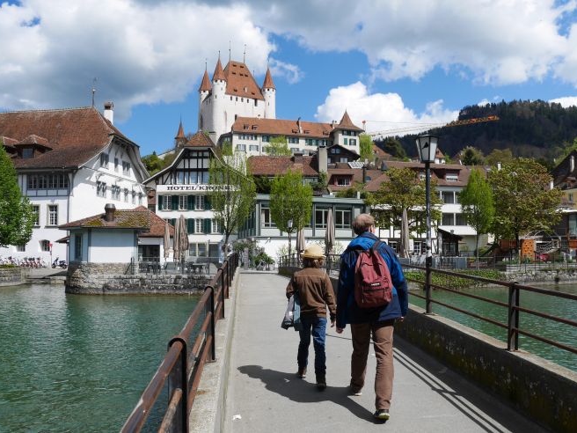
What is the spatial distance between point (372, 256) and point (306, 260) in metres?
1.43

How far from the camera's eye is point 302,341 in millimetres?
6584

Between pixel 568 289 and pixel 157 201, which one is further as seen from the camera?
pixel 157 201

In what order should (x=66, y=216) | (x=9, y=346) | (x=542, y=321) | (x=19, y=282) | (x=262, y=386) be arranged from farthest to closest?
1. (x=66, y=216)
2. (x=19, y=282)
3. (x=542, y=321)
4. (x=9, y=346)
5. (x=262, y=386)

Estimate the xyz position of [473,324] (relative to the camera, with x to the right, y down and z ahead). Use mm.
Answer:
(7295, 4245, 21081)

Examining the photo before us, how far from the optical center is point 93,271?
33195 mm

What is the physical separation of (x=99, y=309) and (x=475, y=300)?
21122 mm

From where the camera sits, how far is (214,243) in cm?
5272

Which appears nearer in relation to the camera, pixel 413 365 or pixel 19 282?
pixel 413 365

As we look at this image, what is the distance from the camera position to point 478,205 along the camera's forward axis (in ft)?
157

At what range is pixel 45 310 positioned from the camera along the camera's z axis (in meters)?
26.2

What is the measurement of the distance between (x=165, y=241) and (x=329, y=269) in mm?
17662

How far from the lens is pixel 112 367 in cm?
1480

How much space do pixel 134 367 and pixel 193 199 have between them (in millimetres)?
39340

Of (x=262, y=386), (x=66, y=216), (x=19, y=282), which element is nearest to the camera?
(x=262, y=386)

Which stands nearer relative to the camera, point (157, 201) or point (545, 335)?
point (545, 335)

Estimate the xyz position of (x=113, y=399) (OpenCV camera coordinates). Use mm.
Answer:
(-3786, 3960, 11795)

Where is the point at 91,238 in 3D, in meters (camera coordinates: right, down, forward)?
(-11.95, 1.36, 33.26)

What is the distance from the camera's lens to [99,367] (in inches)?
585

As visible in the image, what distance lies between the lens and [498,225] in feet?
157

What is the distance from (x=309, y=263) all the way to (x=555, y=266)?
44.8 m

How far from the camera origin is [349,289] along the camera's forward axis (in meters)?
5.51

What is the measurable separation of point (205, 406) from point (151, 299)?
28.5 meters
